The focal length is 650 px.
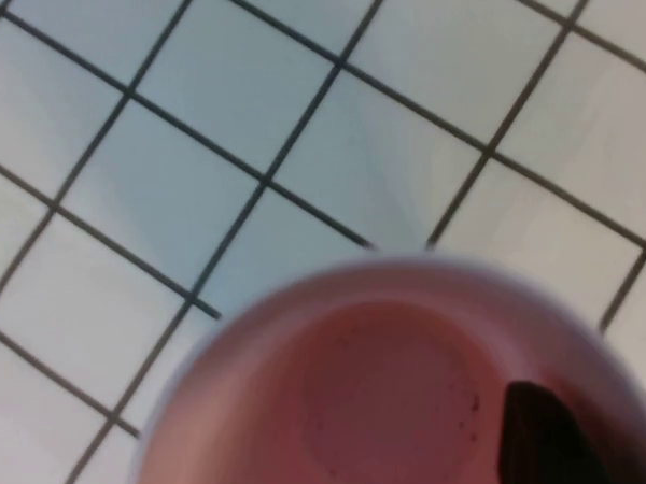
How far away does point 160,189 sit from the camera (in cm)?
19.2

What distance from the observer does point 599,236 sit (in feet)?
0.61

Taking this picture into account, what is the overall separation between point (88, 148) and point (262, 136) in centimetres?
5.6

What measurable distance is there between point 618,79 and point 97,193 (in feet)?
0.50

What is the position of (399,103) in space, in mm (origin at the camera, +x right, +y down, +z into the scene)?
(23, -41, 194)

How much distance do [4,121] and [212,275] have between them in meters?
0.08

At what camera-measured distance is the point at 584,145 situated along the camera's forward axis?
18.5 cm

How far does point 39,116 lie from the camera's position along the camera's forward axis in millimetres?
200

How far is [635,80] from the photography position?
0.18m

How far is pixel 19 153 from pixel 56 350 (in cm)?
6.1

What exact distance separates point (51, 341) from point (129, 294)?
27mm

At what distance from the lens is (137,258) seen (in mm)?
194

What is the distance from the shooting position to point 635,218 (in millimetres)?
184

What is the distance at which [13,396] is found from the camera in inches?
7.56

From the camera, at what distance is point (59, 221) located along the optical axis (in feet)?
0.65

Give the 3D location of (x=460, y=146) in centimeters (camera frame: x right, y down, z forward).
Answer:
(4.0, -2.8, 19.0)

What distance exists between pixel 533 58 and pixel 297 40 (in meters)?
0.07

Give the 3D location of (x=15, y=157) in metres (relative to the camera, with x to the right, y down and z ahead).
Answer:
(-0.094, -0.026, 0.199)
